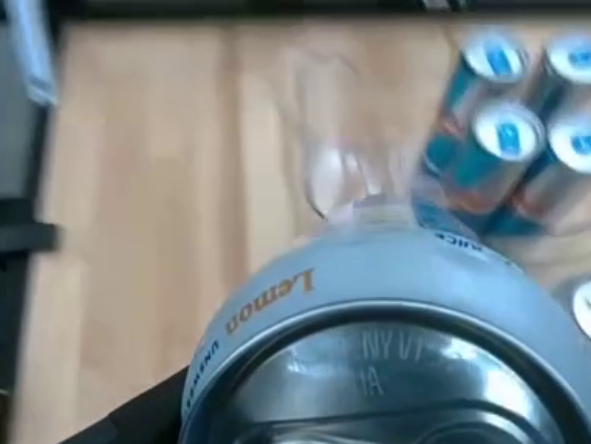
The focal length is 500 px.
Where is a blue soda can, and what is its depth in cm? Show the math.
Location: (573, 67)
Edges: (543, 53), (588, 98)
Size in pixels = sqrt((588 - 543)^2 + (98 - 53)^2) = 64 px
Physical size: about 4.9 cm
Distance from the camera = focal length * physical size / size in pixels = 500 * 4.9 / 64 = 38.3 cm
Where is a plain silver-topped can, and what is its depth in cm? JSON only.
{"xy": [395, 432], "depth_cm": 6.5}
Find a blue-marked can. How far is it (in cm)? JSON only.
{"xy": [573, 163], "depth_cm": 35.3}
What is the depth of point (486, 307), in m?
0.07
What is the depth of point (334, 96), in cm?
53.6
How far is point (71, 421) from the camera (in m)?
0.38
